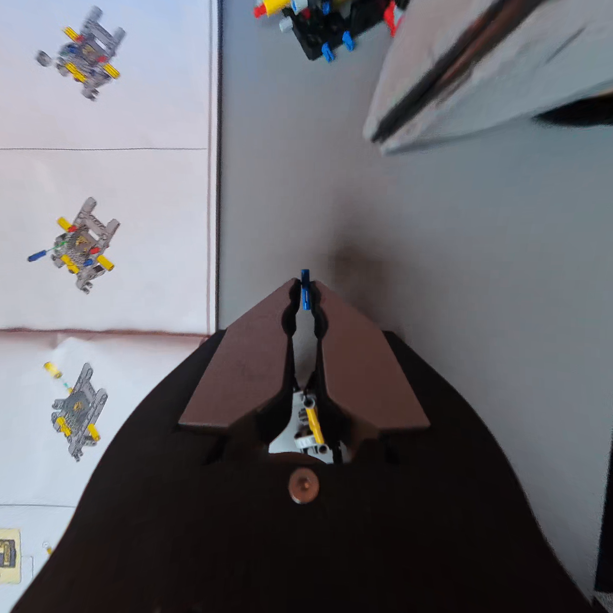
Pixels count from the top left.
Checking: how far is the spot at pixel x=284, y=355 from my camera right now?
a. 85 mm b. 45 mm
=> a. 85 mm
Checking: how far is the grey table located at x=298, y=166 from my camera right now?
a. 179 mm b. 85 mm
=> a. 179 mm
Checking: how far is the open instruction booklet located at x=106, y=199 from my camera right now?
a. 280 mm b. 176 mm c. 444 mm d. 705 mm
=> b. 176 mm
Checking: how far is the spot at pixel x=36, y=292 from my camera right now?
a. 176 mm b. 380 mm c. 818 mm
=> a. 176 mm
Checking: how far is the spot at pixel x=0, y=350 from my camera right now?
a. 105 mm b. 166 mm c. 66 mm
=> b. 166 mm
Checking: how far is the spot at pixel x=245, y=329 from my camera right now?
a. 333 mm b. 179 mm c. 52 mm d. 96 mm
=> d. 96 mm
